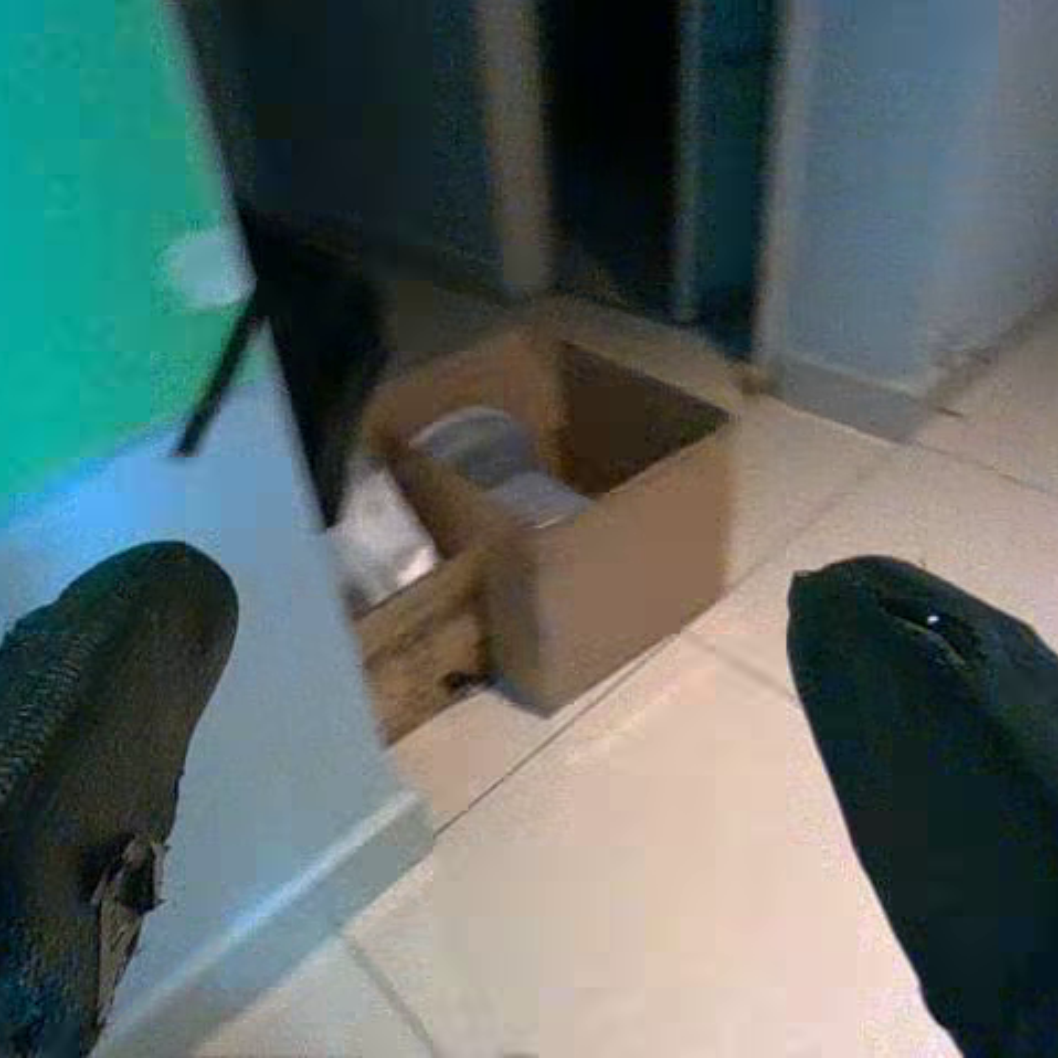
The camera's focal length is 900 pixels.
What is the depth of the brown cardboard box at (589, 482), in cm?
99.6
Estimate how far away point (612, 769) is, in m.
0.971
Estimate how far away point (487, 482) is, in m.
1.113
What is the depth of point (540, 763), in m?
0.991
